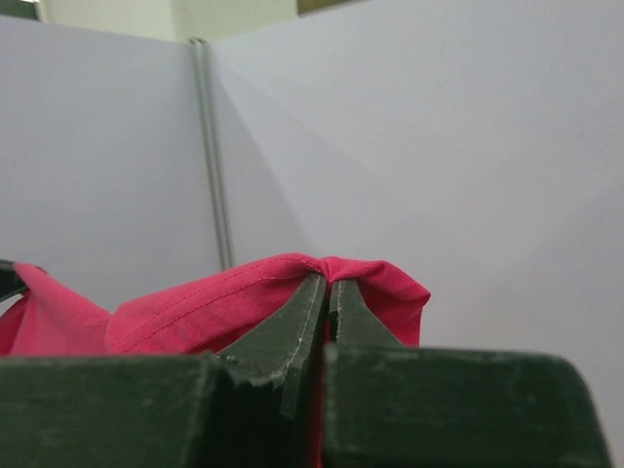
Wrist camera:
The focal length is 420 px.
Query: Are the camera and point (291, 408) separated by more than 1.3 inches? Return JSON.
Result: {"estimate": true}
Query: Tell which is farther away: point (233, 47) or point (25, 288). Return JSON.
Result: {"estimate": "point (233, 47)"}
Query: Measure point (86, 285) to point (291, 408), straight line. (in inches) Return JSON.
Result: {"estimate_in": 37.5}
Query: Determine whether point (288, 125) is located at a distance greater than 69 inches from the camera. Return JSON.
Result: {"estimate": false}
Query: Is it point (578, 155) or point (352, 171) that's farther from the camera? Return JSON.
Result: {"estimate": "point (352, 171)"}
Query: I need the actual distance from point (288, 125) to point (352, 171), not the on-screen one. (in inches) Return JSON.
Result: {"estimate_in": 7.6}
